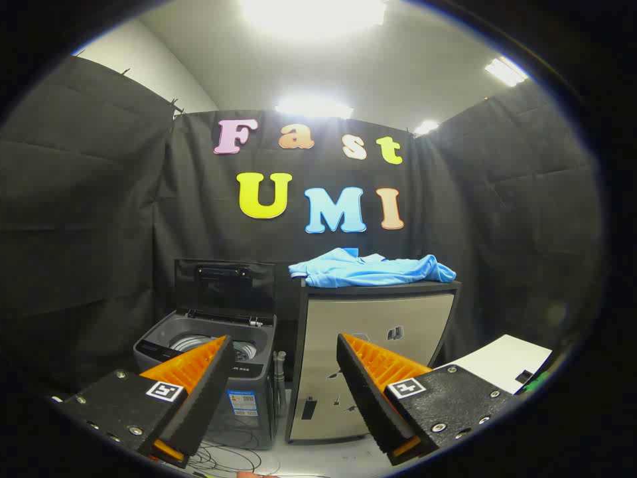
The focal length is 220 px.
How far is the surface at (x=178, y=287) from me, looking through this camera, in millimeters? 611 millimeters.
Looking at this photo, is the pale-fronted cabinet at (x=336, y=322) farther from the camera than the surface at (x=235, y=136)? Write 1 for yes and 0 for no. 0
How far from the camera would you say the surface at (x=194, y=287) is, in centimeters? 62.0 centimeters.
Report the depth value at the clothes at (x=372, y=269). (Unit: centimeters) 47.9 centimeters.
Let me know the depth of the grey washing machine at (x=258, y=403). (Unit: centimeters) 38.8 centimeters.
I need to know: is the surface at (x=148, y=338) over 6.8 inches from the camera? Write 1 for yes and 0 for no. 1
